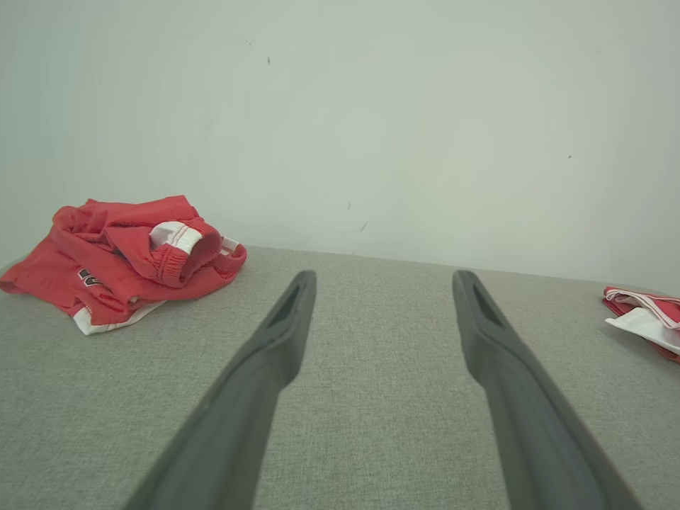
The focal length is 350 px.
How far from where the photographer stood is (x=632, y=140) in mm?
600

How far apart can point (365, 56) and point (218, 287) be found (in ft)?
1.327

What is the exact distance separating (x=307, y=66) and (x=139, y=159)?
291 mm

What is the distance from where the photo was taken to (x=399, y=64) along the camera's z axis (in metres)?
0.533

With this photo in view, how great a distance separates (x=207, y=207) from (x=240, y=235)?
0.224ft

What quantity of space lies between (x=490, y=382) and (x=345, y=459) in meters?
0.182

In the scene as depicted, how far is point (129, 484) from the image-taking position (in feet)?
0.635

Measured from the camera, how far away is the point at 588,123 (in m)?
0.583

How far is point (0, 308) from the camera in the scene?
313mm

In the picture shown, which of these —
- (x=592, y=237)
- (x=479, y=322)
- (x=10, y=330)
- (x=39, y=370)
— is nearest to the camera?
(x=479, y=322)

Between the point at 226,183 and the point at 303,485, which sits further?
the point at 226,183

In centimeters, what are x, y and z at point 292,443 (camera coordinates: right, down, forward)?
(-3.1, 12.4, 22.4)

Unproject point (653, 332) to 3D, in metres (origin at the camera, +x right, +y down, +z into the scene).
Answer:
(0.358, 0.088, 0.343)

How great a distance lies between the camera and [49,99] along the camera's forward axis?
518 mm

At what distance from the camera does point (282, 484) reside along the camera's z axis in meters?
0.201

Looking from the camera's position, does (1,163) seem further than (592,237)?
No

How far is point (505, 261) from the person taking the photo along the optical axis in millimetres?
674

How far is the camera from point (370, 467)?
8.41 inches

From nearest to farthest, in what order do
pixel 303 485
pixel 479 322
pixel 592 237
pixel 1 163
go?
1. pixel 479 322
2. pixel 303 485
3. pixel 1 163
4. pixel 592 237

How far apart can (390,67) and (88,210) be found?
44.1 cm

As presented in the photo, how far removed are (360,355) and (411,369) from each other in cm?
4.6

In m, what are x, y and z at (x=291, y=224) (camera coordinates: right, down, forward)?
(-0.082, -0.052, 0.615)

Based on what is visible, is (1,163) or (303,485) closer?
(303,485)
